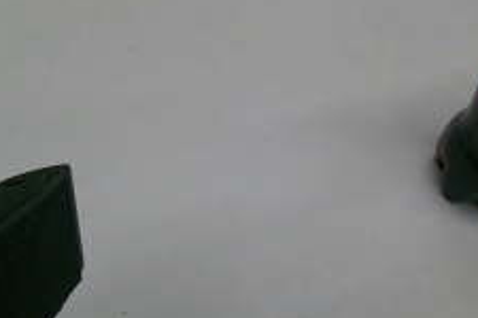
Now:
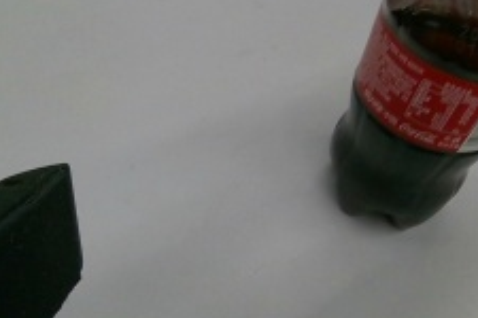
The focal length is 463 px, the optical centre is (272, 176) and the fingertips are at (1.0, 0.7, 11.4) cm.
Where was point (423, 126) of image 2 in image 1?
out of view
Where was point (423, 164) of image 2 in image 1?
out of view
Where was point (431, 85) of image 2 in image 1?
out of view
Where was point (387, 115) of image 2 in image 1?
out of view
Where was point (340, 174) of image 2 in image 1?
[451, 165]
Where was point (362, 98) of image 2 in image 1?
out of view
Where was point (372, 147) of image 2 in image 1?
out of view
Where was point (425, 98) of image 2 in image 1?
out of view
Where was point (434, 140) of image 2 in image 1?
out of view
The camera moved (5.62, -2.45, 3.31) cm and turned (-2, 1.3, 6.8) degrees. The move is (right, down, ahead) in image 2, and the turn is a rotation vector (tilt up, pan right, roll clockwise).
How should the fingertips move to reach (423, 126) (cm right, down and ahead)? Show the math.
In image 1: out of view, so can't triangulate
Depth by eye ≈ 16.2 cm
Right of the camera = (x − centre x) × depth / focal length = (423 − 272) × 16.2 / 463 = 5.3 cm
Down from the camera = (y − centre y) × depth / focal length = (126 − 176) × 16.2 / 463 = -1.7 cm
From the fingertips = (right, down, depth) − fingertips = (5.3, -1.7, 16.2) − (1.0, 0.7, 11.4) = (4.3, -2.4, 4.8) cm
Between the fingers? no
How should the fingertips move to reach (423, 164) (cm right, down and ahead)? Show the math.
In image 1: out of view, so can't triangulate
Depth by eye ≈ 17.6 cm
Right of the camera = (x − centre x) × depth / focal length = (423 − 272) × 17.6 / 463 = 5.7 cm
Down from the camera = (y − centre y) × depth / focal length = (164 − 176) × 17.6 / 463 = -0.5 cm
From the fingertips = (right, down, depth) − fingertips = (5.7, -0.5, 17.6) − (1.0, 0.7, 11.4) = (4.7, -1.2, 6.2) cm
Between the fingers? no
